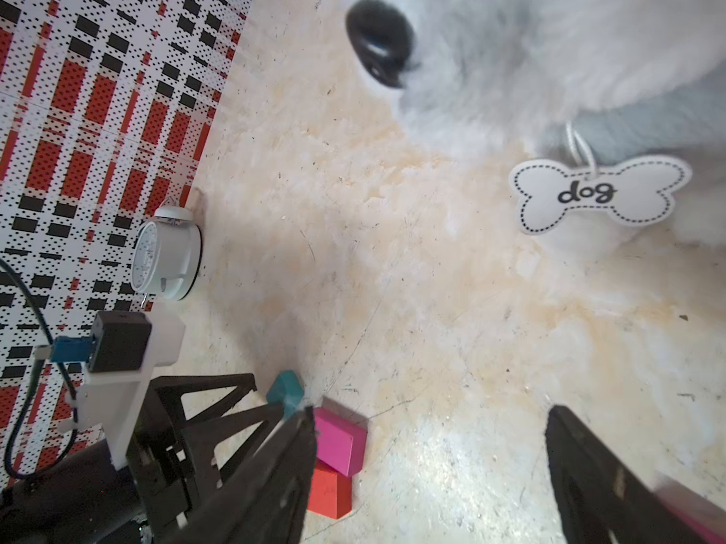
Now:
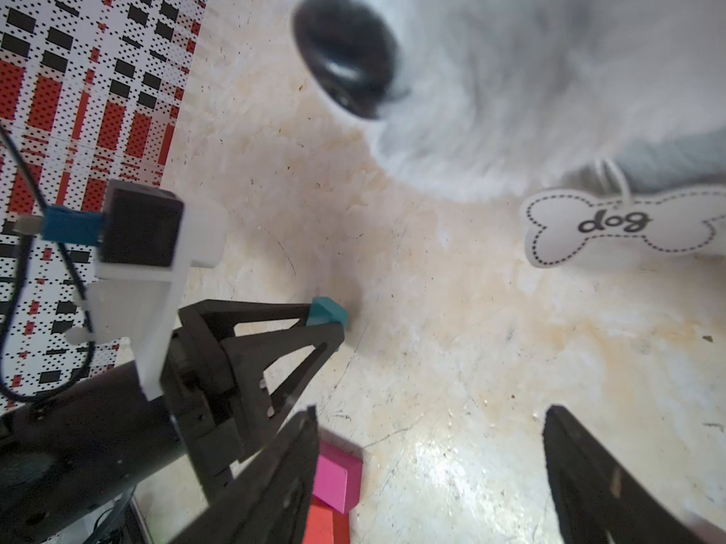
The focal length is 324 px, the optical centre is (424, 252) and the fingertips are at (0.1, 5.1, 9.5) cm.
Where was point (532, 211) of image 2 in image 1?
[519, 180]
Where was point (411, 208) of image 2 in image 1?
[423, 201]
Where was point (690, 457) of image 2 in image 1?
[664, 424]
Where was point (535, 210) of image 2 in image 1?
[521, 179]
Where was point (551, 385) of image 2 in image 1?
[542, 360]
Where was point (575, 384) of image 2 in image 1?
[564, 359]
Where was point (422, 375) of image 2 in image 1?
[426, 351]
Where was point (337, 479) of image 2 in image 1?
[343, 445]
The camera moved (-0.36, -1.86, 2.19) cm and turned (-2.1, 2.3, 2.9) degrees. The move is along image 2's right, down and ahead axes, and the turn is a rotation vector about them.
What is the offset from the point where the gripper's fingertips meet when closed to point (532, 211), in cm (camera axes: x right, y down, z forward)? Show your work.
Same point in image 1: (519, 180)
Lens distortion: small
Without the rotation = (519, 180) rotated by (2.1, -2.3, -2.9) degrees = (502, 164)
Shift in y = 164 - 211 = -47 px
Pixels from centre = 164 - 252 = -88 px
Depth = (focal length * move down - pixels from centre * move ahead) / shift = (324 * (-1.86) - (-88) * 2.19) / (-47) = (-602.64 - (-192.72)) / (-47) = -409.92 / (-47) = 8.7 cm
Right of the camera = (x - centre x) * depth / focal length = (532 - 424) * 8.7 / 324 = 2.9 cm
Down from the camera = (y - centre y) * depth / focal length = (211 - 252) * 8.7 / 324 = -1.1 cm
From the fingertips = (right, down, depth) - fingertips = (2.9, -1.1, 8.7) - (0.1, 5.1, 9.5) = (2.8, -6.2, -0.8) cm
Would closing now pinch that exact spot? no
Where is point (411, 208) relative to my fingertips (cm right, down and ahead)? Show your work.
Same point in image 1: (423, 201)
Lens distortion: small
Without the rotation = (423, 201) rotated by (2.1, -2.3, -2.9) degrees = (407, 189)
Shift in y = 189 - 208 = -19 px
Pixels from centre = 189 - 252 = -63 px
Depth = (focal length * move down - pixels from centre * move ahead) / shift = (324 * (-1.86) - (-63) * 2.19) / (-19) = (-602.64 - (-137.97)) / (-19) = -464.67 / (-19) = 24.5 cm
Right of the camera: about -1.0 cm
Down from the camera: about -3.1 cm
From the fingertips = (right, down, depth) - fingertips = (-1.0, -3.1, 24.5) - (0.1, 5.1, 9.5) = (-1.1, -8.2, 15.0) cm
Would closing now pinch that exact spot? no
